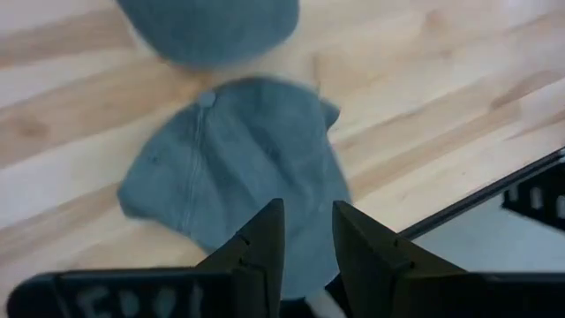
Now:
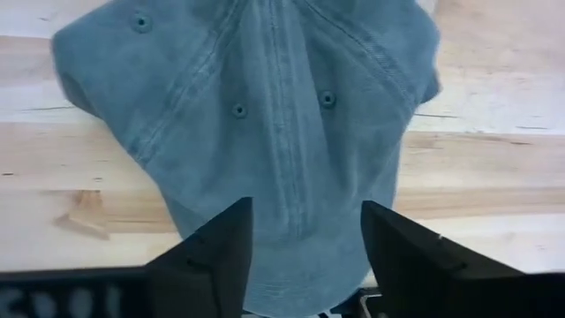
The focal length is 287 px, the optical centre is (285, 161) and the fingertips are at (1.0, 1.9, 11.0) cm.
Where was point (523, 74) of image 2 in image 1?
[387, 78]
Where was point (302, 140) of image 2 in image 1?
[268, 181]
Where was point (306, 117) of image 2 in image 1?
[264, 168]
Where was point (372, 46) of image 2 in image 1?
[280, 119]
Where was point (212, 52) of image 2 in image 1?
[198, 158]
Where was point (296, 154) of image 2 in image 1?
[267, 192]
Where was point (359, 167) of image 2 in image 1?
[308, 182]
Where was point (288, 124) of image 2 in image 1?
[255, 178]
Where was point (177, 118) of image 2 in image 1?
[195, 202]
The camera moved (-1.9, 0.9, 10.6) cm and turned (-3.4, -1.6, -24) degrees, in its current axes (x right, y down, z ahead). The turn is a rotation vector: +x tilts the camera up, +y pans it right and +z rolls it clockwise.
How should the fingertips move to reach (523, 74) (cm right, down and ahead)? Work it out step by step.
Same point in image 1: (387, 78)
Lens distortion: small
With the camera's turn undone = (387, 78) rotated by (3.4, 1.6, 24) degrees = (427, 111)
Shift in x = 427 - 523 = -96 px
Pixels from centre = 427 - 285 = 142 px
Depth = (focal length * move right - pixels from centre * move ahead) / shift = (287 * (-1.9) - 142 * 10.6) / (-96) = (-545.3 - 1505.2) / (-96) = -2050.5 / (-96) = 21.4 cm
Right of the camera: about 18.0 cm
Down from the camera: about -6.6 cm
From the fingertips = (right, down, depth) - fingertips = (18.0, -6.6, 21.4) - (1.0, 1.9, 11.0) = (17.0, -8.5, 10.4) cm
Between the fingers? no
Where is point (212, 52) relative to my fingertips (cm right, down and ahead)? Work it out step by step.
Same point in image 1: (198, 158)
Lens distortion: small
With the camera's turn undone = (198, 158) rotated by (3.4, 1.6, 24) degrees = (218, 108)
Shift in y = 108 - 52 = 56 px
Pixels from centre = 108 - 161 = -53 px
Depth = (focal length * move down - pixels from centre * move ahead) / shift = (287 * 0.9 - (-53) * 10.6) / 56 = (258.3 - (-561.8)) / 56 = 820.1 / 56 = 14.6 cm
Right of the camera = (x - centre x) * depth / focal length = (212 - 285) * 14.6 / 287 = -3.7 cm
Down from the camera = (y - centre y) * depth / focal length = (52 - 161) * 14.6 / 287 = -5.5 cm
From the fingertips = (right, down, depth) - fingertips = (-3.7, -5.5, 14.6) - (1.0, 1.9, 11.0) = (-4.7, -7.4, 3.6) cm
Between the fingers? no
